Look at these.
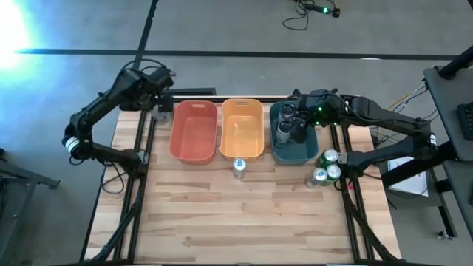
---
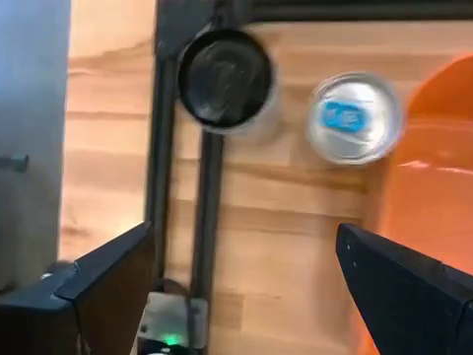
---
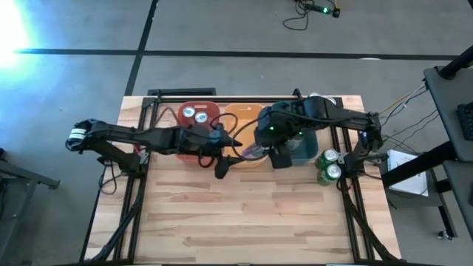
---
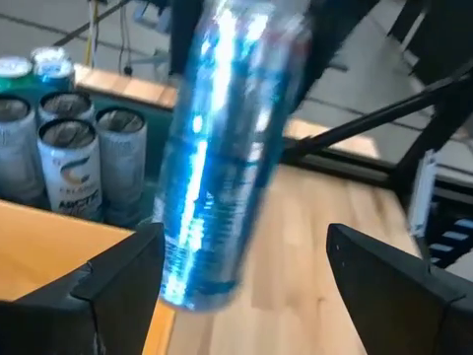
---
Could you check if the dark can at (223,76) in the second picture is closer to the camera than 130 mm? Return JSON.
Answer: {"estimate": false}
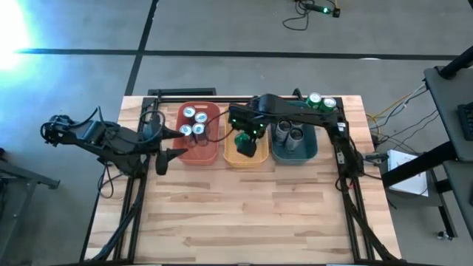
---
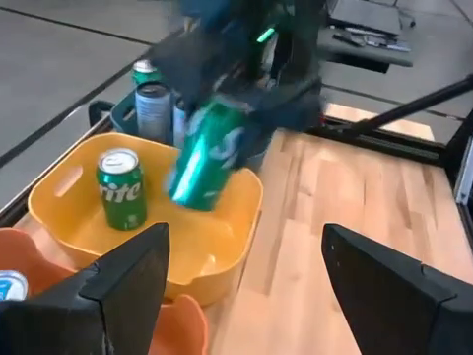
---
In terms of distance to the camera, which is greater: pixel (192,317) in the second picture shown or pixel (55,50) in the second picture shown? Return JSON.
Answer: {"estimate": "pixel (55,50) in the second picture shown"}
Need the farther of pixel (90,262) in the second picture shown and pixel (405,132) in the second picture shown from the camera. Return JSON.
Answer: {"estimate": "pixel (405,132) in the second picture shown"}
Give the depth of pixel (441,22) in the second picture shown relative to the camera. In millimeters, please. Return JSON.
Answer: {"estimate_mm": 293}
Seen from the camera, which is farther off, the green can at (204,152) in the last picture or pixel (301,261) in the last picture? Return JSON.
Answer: {"estimate": "pixel (301,261) in the last picture"}
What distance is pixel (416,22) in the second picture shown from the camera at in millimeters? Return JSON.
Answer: {"estimate_mm": 296}
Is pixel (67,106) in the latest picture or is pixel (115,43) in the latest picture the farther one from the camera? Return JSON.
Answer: {"estimate": "pixel (115,43) in the latest picture"}
